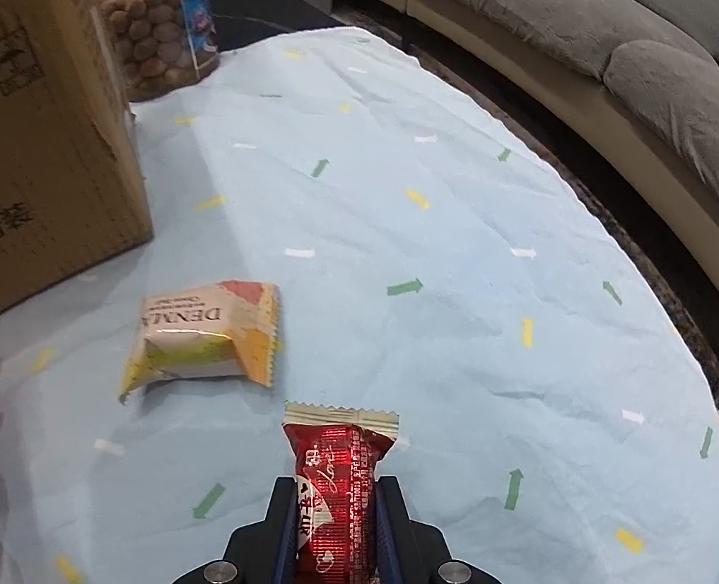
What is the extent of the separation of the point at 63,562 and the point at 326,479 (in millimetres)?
119

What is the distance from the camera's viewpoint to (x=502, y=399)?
0.160 metres

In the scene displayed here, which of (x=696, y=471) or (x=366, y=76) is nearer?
(x=696, y=471)

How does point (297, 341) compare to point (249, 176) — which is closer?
point (297, 341)

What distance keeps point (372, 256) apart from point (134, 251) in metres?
0.119

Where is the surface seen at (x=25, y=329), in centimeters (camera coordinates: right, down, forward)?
(-16.9, 1.1, 17.4)

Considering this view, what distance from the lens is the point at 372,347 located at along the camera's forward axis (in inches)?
6.76

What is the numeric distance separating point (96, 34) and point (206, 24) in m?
0.149

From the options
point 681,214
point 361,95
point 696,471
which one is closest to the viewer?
point 696,471

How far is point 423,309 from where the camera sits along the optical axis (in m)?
0.183

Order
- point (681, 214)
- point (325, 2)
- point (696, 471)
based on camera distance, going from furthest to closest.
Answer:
point (325, 2) > point (681, 214) > point (696, 471)

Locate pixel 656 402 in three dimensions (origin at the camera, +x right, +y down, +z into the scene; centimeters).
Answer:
(13.7, 4.3, 16.1)

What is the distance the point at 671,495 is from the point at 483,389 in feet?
0.329

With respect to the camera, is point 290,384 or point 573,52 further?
point 573,52

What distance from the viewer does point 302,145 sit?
249 mm

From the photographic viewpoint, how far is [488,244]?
205 mm

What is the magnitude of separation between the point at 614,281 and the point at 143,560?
0.246 m

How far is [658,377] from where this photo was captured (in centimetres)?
16.8

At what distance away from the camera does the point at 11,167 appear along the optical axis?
0.426ft

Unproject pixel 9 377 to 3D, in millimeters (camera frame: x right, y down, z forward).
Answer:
(-169, 33, 158)

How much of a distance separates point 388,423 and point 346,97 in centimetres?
24.0

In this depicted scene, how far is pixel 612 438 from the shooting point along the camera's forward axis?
0.151 meters

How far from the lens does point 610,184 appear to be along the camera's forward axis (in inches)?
33.14
